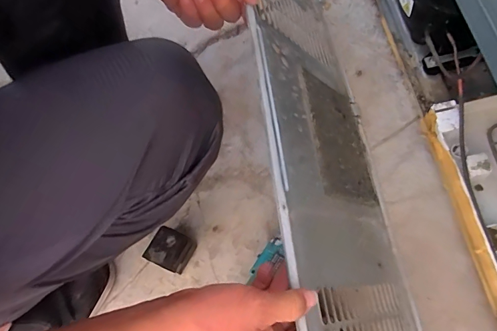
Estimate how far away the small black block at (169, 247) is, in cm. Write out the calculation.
Endpoints: (152, 239), (190, 259)
Physical size ≈ 6.3 cm
Size in pixels = √((190 − 152)² + (259 − 239)²) = 43 px
Focal length ≈ 390 px
Depth = focal length × physical size ÷ size in pixels = 390 × 6.3 ÷ 43 = 57.1 cm
